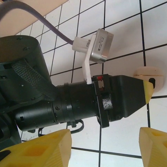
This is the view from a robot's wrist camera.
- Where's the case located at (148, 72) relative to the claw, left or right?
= right
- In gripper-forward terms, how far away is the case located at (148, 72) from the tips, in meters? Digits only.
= 0.157
